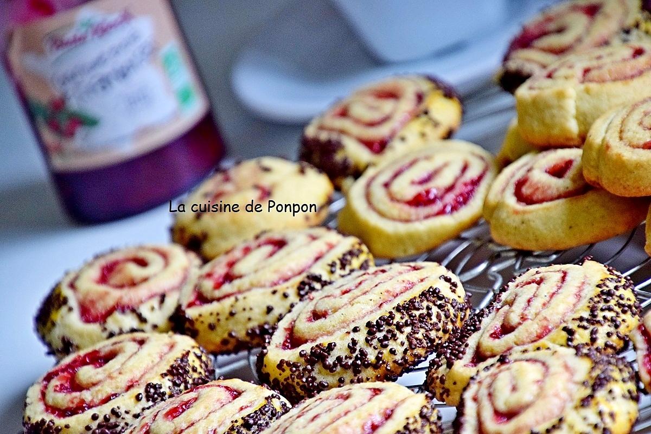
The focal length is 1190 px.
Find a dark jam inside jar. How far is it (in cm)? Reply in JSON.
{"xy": [142, 177], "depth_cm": 46.8}
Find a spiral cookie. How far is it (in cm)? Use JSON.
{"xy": [538, 320], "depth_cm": 29.9}
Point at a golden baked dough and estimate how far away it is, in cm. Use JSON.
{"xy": [363, 329], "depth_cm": 31.8}
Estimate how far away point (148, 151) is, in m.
0.46
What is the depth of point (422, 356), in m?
0.32
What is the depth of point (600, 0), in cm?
42.4
